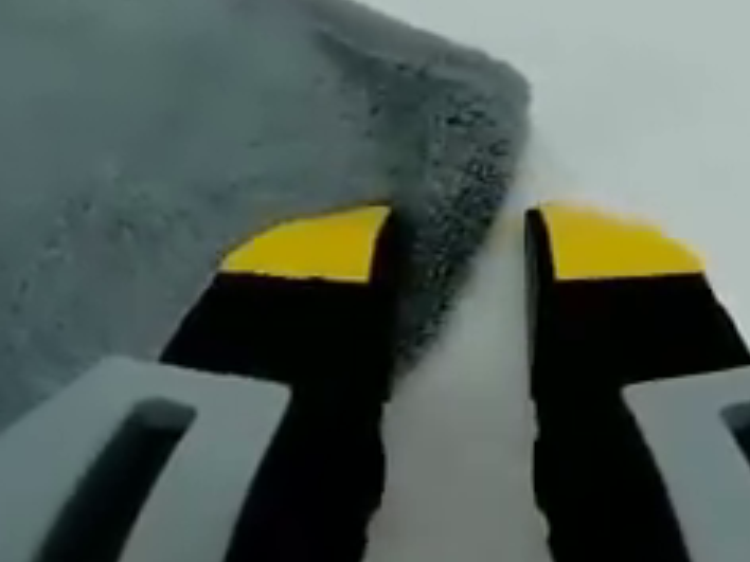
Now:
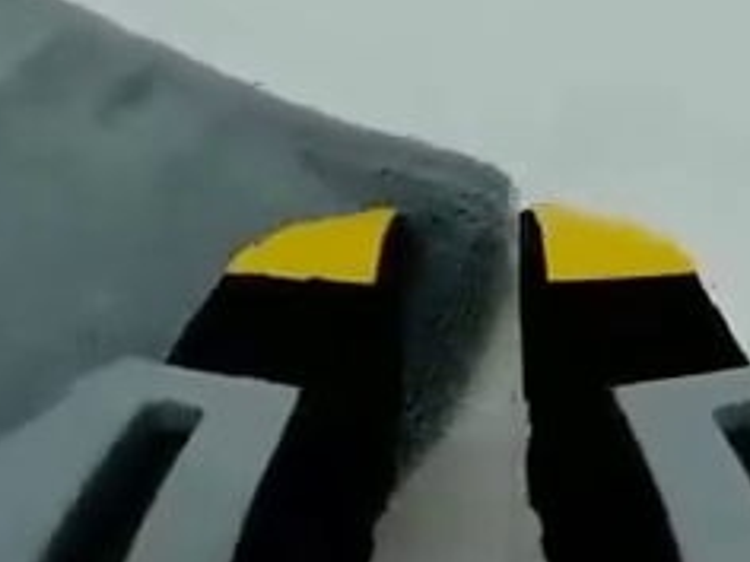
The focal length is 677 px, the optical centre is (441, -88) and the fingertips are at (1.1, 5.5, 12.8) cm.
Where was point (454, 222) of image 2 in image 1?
[472, 124]
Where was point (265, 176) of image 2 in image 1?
[281, 56]
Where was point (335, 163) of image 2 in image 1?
[352, 48]
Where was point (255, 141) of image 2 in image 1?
[275, 20]
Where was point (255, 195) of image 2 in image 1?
[270, 73]
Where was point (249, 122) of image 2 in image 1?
out of view
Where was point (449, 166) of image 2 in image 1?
[471, 66]
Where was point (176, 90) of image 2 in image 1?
out of view
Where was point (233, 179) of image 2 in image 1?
[251, 57]
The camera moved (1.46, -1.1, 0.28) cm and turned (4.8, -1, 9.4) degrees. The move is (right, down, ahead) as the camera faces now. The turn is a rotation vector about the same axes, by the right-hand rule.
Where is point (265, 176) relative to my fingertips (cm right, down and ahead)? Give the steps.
Match in image 1: (281, 56)
Lens distortion: too large to triangulate
Depth by eye ≈ 15.0 cm
Right of the camera ≈ -4.2 cm
Down from the camera ≈ 6.4 cm
From the fingertips = (right, down, depth) - fingertips = (-4.2, 6.4, 15.0) - (1.1, 5.5, 12.8) = (-5.3, 0.9, 2.2) cm
Between the fingers? no
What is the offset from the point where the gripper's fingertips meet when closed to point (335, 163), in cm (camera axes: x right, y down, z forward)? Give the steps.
Match in image 1: (352, 48)
Lens distortion: too large to triangulate
Depth by eye ≈ 14.1 cm
Right of the camera ≈ -2.3 cm
Down from the camera ≈ 5.6 cm
From the fingertips = (right, down, depth) - fingertips = (-2.3, 5.6, 14.1) - (1.1, 5.5, 12.8) = (-3.4, 0.1, 1.3) cm
Between the fingers? maybe
